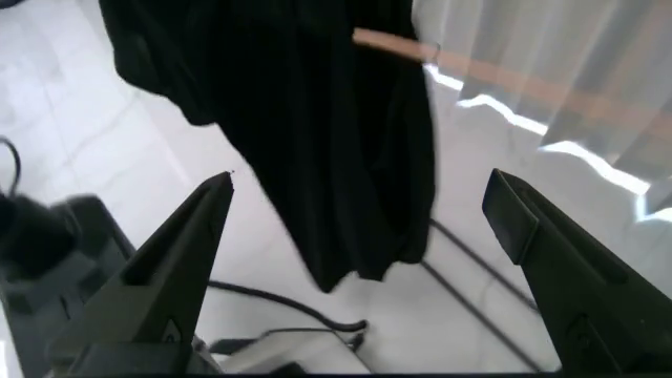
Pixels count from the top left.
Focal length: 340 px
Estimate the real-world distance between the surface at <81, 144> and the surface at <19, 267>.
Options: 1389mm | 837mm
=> 1389mm
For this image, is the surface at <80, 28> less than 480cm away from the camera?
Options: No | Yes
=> Yes
